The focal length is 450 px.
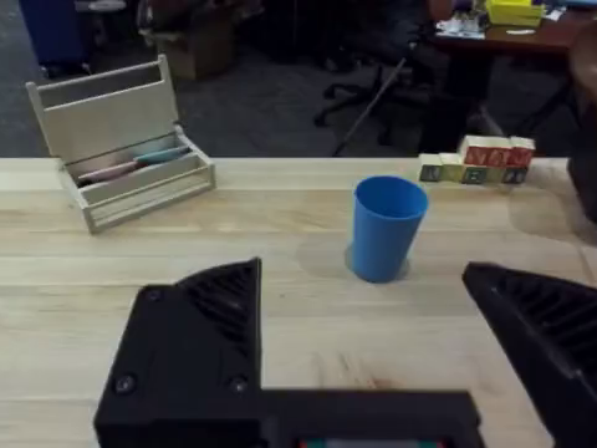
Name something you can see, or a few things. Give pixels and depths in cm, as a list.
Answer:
- cup (386, 228): 45.5 cm

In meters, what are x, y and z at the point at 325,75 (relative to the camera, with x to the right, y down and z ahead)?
(0.192, -1.093, 3.371)

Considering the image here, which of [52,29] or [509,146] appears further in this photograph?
[52,29]

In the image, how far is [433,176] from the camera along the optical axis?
2.226ft

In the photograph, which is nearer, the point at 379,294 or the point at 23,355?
the point at 23,355

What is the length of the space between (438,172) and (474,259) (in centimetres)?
16.8

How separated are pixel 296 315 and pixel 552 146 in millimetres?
2642

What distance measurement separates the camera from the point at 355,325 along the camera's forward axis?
1.545 feet

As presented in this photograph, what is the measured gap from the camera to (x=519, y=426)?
1.315 feet

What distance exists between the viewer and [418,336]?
1.523 feet

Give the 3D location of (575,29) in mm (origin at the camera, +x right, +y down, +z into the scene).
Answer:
(1232, -870, 2136)

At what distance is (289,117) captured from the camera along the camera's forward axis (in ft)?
9.177

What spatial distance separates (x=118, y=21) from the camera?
351.7 cm

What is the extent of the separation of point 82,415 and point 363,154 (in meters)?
2.162

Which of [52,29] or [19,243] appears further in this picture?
[52,29]

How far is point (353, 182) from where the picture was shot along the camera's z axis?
2.194ft

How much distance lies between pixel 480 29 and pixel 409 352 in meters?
1.991

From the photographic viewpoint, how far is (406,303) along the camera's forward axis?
19.58 inches
